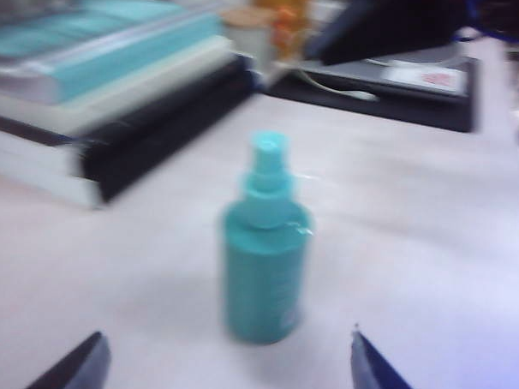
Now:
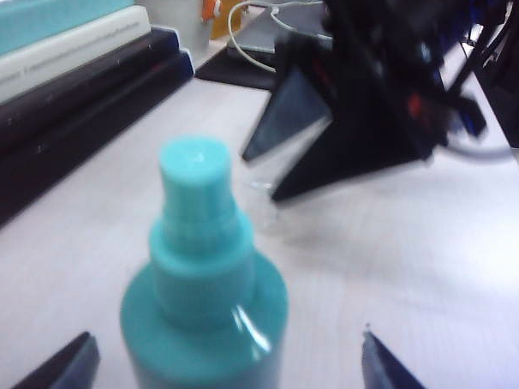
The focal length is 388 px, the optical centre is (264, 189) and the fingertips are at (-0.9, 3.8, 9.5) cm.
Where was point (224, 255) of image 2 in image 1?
[279, 192]
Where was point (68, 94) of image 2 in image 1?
[171, 101]
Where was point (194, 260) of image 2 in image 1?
[265, 193]
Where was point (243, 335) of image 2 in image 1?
[284, 236]
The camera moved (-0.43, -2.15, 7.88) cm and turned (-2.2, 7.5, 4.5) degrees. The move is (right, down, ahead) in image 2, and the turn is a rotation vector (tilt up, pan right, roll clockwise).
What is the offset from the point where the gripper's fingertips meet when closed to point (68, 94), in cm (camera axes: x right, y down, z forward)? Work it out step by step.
Same point in image 1: (171, 101)
Lens distortion: small
Without the rotation = (171, 101) rotated by (2.2, -7.5, -4.5) degrees = (106, 91)
Disparity in x = 106 − 68 = 38 px
Pixels from centre = 106 − 264 = -158 px
Depth = (focal length × move right − pixels from centre × move ahead) ÷ disparity = (388 × (-0.43) − (-158) × 7.88) ÷ 38 = (-166.84 − (-1245.04)) ÷ 38 = 1078.2 ÷ 38 = 28.4 cm
Right of the camera ≈ -14.2 cm
Down from the camera ≈ -6.9 cm
From the fingertips = (right, down, depth) − fingertips = (-14.2, -6.9, 28.4) − (-0.9, 3.8, 9.5) = (-13.3, -10.7, 18.9) cm
Is that point where the fingertips would close? no
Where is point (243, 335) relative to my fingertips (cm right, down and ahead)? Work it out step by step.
Same point in image 1: (284, 236)
Lens distortion: small
Without the rotation = (284, 236) rotated by (2.2, -7.5, -4.5) degrees = (236, 221)
Disparity in y = 221 − 335 = -114 px
Pixels from centre = 221 − 189 = 32 px
Depth = (focal length × move down − pixels from centre × move ahead) ÷ disparity = (388 × (-2.15) − 32 × 7.88) ÷ (-114) = (-834.2 − 252.16) ÷ (-114) = -1086.36 ÷ (-114) = 9.5 cm
Right of the camera = (x − centre x) × depth ÷ focal length = (243 − 264) × 9.5 ÷ 388 = -0.5 cm
Down from the camera = (y − centre y) × depth ÷ focal length = (335 − 189) × 9.5 ÷ 388 = 3.6 cm
From the fingertips = (right, down, depth) − fingertips = (-0.5, 3.6, 9.5) − (-0.9, 3.8, 9.5) = (0.4, -0.2, 0.0) cm
Is that point where the fingertips would close? yes
